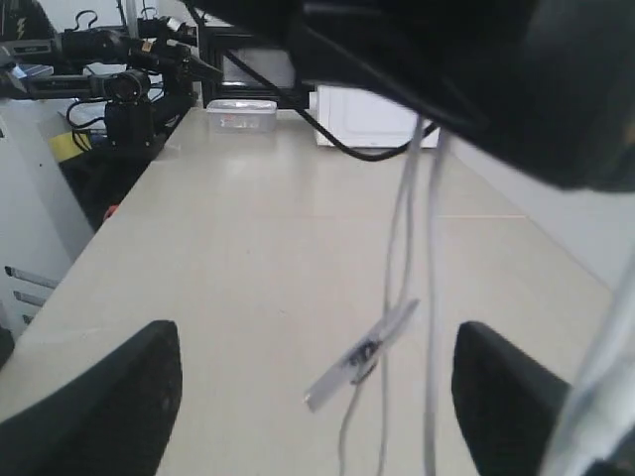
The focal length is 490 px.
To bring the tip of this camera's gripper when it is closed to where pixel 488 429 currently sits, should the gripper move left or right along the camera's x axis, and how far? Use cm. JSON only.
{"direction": "right", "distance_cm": 3.3}

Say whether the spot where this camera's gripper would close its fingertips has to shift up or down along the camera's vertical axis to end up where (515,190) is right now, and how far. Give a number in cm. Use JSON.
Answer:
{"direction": "up", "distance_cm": 8.7}

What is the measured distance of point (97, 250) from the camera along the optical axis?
27.04 inches

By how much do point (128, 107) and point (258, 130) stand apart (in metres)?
0.404

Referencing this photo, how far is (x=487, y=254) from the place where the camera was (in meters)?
0.730

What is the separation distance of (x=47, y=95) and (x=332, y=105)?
624 millimetres

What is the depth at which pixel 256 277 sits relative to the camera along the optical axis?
63.6 centimetres

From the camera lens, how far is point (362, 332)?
535mm

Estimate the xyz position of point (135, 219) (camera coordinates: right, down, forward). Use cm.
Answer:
(-29.1, 0.0, 79.1)

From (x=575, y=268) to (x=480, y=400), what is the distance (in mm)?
688

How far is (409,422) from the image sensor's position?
1.385ft

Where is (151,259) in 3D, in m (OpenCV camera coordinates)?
(-0.224, 0.054, 0.669)

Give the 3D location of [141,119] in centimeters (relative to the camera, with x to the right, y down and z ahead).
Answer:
(-38.1, -21.9, 107.3)

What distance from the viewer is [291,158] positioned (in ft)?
3.770

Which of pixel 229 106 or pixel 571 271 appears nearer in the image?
pixel 571 271

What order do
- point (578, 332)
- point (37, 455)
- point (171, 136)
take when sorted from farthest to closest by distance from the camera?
1. point (171, 136)
2. point (578, 332)
3. point (37, 455)

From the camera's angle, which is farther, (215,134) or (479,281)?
(215,134)

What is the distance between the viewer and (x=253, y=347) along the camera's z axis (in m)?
0.506

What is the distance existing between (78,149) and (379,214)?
0.783 metres

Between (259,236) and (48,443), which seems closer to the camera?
(48,443)

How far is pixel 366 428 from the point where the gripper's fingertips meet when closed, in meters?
0.330

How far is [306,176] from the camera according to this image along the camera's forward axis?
103.2 cm

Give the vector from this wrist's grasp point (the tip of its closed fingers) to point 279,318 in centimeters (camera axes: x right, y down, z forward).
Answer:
(-4.3, 7.8, 43.3)

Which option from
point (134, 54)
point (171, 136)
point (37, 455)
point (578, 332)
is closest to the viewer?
point (37, 455)

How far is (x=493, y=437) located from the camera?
0.320 ft

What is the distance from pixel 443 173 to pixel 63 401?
1065 millimetres

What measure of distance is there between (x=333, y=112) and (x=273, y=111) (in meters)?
0.255
